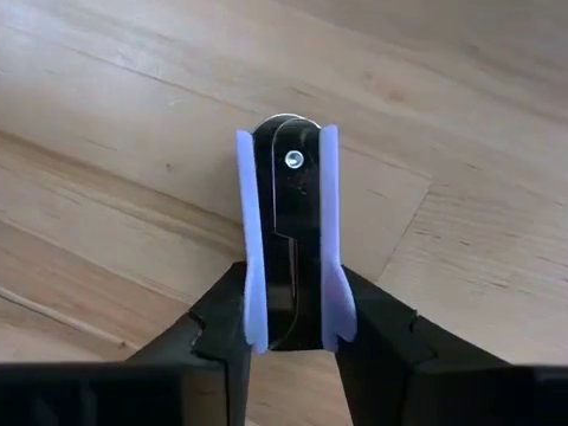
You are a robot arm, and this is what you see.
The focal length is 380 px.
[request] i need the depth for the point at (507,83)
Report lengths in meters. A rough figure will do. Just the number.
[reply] 0.09
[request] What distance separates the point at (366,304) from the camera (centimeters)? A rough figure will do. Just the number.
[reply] 8
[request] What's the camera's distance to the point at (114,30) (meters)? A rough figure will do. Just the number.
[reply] 0.09
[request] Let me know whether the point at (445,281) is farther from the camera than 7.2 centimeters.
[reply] yes
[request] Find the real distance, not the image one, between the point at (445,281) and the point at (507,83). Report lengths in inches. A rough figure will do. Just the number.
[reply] 2
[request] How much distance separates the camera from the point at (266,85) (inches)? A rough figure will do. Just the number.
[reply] 4
